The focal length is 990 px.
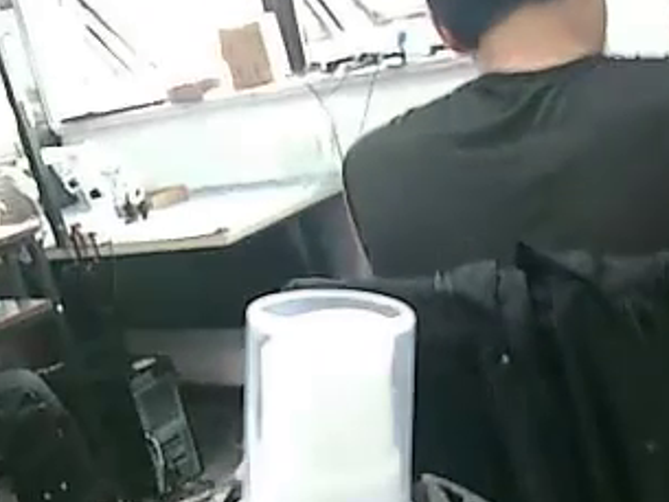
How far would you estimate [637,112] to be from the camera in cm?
79.9

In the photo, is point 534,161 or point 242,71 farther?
point 242,71

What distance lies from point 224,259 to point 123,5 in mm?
1095

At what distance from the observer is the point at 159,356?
2.57 m

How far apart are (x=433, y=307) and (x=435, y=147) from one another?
0.22 metres

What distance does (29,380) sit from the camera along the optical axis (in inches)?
82.04

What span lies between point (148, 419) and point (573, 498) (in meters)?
1.90

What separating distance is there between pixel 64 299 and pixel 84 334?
0.10 metres

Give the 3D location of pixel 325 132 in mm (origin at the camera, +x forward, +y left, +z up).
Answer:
(2703, 23, 316)

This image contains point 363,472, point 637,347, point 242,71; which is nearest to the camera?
point 363,472

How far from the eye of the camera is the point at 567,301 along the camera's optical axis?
2.265 ft

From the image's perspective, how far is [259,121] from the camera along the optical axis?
9.228 ft

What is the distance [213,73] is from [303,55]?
1.076 ft

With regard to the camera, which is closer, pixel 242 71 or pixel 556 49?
pixel 556 49

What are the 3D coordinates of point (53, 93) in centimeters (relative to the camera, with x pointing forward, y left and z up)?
(335.7, 91.9, 51.4)

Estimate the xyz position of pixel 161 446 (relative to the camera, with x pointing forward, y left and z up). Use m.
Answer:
(2.543, 0.446, -0.502)

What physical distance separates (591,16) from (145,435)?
1.88 meters

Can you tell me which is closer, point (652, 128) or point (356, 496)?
point (356, 496)

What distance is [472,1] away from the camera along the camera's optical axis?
2.924 feet

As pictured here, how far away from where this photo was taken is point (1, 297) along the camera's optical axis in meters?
2.40

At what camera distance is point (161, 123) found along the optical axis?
119.73 inches

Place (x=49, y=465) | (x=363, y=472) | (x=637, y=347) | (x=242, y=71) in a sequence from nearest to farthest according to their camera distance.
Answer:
(x=363, y=472), (x=637, y=347), (x=49, y=465), (x=242, y=71)

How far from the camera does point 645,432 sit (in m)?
0.72
